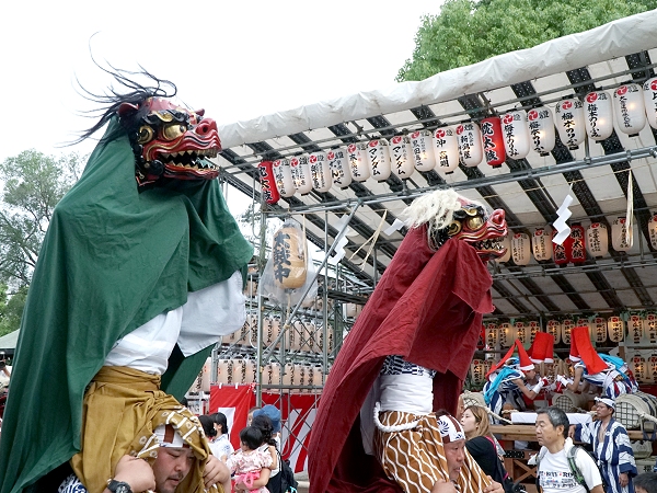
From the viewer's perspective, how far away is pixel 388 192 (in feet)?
35.7

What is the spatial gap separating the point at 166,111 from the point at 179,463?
4.27ft

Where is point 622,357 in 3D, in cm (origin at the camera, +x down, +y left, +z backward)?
(246, -651, -1467)

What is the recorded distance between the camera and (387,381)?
3.48 meters

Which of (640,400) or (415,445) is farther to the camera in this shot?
(640,400)

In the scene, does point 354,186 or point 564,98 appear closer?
point 564,98

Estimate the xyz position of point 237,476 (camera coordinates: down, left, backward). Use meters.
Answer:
(1.76, 0.70, -5.13)

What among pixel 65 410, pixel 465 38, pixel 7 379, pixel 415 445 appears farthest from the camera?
pixel 465 38

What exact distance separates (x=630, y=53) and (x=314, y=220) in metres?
6.61

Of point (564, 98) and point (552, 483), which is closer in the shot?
point (552, 483)

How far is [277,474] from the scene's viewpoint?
5638 mm

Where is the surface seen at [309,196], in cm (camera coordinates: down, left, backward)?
(-83, 32, -1106)

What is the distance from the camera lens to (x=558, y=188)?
1056 centimetres

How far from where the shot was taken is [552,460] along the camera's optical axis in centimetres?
513

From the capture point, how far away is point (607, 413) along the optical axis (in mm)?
6239

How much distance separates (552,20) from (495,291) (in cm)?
669

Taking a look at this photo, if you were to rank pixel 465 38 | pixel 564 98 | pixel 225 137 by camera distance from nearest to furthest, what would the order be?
pixel 564 98 → pixel 225 137 → pixel 465 38

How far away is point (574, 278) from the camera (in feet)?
44.5

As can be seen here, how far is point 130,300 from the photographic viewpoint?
2.30 m

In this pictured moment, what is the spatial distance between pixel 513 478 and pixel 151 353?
25.0ft

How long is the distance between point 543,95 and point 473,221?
5212 millimetres

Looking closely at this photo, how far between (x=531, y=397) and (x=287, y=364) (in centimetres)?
465

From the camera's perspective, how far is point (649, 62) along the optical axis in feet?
25.2
